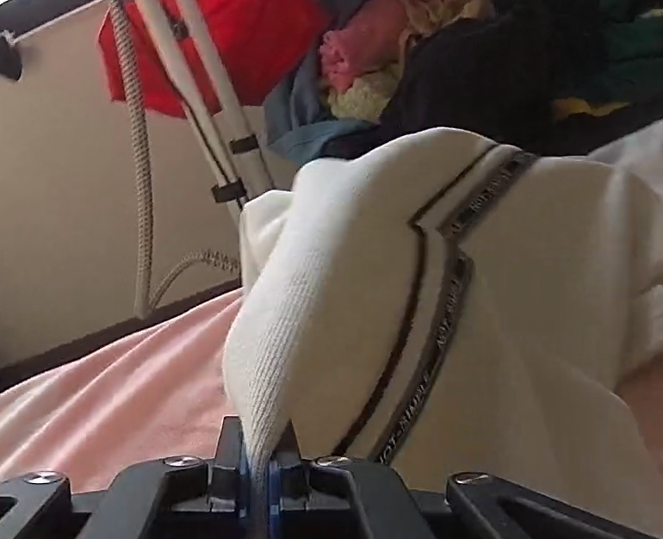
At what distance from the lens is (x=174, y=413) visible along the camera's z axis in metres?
0.384

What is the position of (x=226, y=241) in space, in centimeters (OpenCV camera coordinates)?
(-26.4, -7.0, 160.0)

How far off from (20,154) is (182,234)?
1.505ft

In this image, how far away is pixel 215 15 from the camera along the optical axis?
3.395ft

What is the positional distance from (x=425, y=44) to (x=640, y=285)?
0.759 meters

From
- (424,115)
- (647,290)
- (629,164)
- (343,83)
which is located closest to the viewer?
(647,290)

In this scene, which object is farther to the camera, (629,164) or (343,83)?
(343,83)

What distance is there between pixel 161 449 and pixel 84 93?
1234 mm

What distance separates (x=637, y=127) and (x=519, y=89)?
0.212 metres

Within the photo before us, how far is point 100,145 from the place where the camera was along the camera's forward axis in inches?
56.62

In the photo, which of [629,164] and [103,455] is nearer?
[103,455]

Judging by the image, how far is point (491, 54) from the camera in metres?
0.929

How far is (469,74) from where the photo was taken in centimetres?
94.0

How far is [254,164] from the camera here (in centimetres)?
114.5

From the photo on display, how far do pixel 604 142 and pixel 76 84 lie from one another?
3.705ft

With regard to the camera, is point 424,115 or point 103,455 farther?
point 424,115

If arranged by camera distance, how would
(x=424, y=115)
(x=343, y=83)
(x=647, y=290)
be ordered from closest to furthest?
(x=647, y=290), (x=424, y=115), (x=343, y=83)

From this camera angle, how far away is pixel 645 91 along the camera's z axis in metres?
0.980

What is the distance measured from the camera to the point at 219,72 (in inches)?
42.04

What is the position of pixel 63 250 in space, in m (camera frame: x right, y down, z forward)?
(-0.681, -0.049, 1.540)

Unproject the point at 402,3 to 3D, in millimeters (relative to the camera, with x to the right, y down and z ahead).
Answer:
(151, -529, 1203)

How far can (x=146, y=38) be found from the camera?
993 mm

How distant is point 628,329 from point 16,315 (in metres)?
1.634
